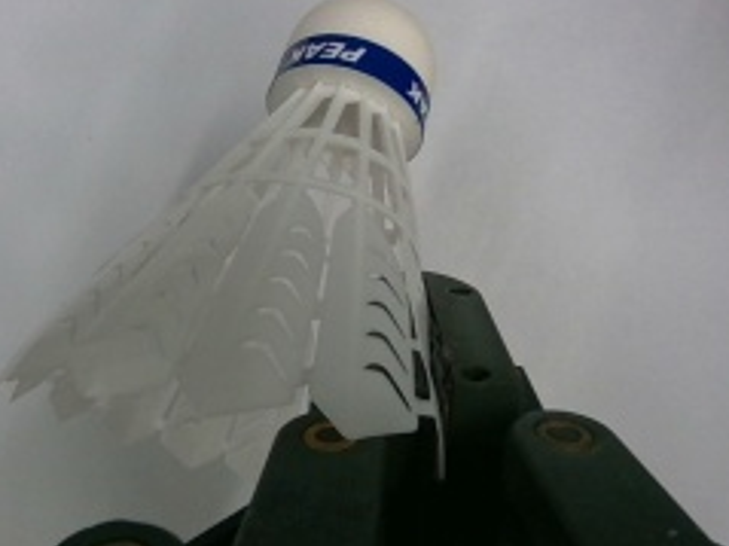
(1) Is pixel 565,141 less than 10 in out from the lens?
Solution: Yep.
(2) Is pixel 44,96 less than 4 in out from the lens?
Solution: Nope.
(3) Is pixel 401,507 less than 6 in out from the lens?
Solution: Yep.
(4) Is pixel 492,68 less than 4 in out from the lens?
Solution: Nope.
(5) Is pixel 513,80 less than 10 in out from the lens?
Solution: Yep.
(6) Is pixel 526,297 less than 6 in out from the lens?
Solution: Nope.
